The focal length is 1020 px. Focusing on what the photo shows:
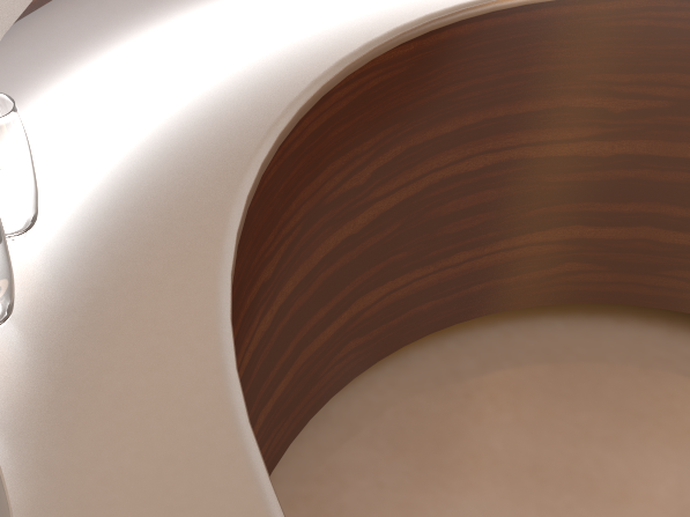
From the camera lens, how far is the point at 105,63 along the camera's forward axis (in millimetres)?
1301

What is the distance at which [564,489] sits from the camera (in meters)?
1.86

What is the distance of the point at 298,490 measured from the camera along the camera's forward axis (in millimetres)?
1827

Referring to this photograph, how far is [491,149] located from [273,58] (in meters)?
0.55

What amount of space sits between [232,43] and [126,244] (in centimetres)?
42

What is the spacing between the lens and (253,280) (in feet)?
4.37

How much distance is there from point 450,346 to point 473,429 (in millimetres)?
219

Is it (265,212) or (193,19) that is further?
(193,19)

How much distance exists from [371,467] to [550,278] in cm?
53

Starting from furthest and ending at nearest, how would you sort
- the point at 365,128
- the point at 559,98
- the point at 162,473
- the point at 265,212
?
the point at 559,98, the point at 365,128, the point at 265,212, the point at 162,473

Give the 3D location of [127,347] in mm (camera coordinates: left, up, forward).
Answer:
(195, -80, 945)

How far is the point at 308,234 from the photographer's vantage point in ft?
4.91

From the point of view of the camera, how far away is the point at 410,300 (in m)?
1.90

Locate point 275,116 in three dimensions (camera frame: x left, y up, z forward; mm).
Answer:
(83, 172, 1241)

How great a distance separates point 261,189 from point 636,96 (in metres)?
0.82

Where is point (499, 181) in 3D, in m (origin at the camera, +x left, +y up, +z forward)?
(-0.28, 0.14, 1.82)

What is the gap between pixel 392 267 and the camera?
5.89ft

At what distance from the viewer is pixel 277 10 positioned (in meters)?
1.44

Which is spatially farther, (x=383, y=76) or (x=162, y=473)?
(x=383, y=76)

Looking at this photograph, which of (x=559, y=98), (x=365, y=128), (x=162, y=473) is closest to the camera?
(x=162, y=473)

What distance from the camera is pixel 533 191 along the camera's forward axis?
1872mm

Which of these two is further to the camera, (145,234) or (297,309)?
(297,309)

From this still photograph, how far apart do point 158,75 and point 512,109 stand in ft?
2.20
